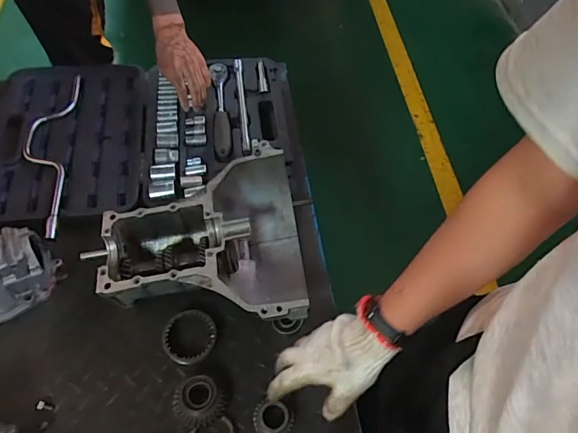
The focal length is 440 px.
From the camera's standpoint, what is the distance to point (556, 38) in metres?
0.282

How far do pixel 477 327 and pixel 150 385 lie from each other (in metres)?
0.461

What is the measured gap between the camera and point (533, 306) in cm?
35.7

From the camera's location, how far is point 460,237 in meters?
0.434

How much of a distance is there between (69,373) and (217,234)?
0.304 meters

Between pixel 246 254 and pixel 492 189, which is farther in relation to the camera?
pixel 246 254

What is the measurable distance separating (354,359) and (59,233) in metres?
0.539

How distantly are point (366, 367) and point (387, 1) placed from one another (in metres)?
2.420

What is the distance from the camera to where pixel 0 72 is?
1.781m

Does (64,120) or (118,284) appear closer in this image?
(118,284)

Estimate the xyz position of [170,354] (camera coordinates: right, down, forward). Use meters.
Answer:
(-0.177, 0.207, 0.657)

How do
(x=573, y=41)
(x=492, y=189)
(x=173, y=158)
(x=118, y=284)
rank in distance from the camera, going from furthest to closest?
(x=173, y=158) → (x=118, y=284) → (x=492, y=189) → (x=573, y=41)

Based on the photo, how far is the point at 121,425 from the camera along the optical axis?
0.613 m

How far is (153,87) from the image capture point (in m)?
0.918

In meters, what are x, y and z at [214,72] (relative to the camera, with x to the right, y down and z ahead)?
(-0.161, -0.313, 0.948)

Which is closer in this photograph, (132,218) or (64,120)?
(132,218)

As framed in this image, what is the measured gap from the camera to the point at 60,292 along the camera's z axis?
725 millimetres

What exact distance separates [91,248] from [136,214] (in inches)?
4.69

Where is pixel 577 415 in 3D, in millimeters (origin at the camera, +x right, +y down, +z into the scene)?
(151, 104, 229)

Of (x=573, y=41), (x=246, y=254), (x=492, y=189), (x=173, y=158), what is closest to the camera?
(x=573, y=41)

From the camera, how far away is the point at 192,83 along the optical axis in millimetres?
844

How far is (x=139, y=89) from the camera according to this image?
92.6 cm

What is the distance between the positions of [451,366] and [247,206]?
42.8cm
